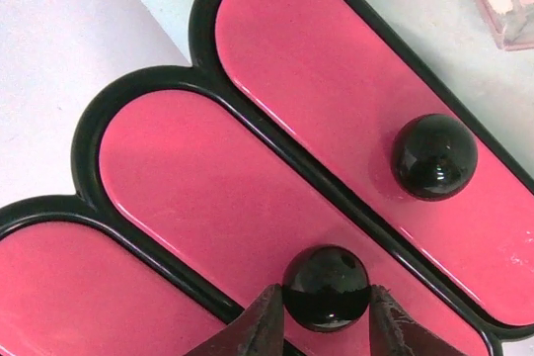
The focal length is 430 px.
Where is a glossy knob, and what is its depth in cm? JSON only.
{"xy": [435, 148], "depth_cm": 14.1}
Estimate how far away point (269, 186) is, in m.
0.15
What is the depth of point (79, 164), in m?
0.14
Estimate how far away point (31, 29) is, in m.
0.33
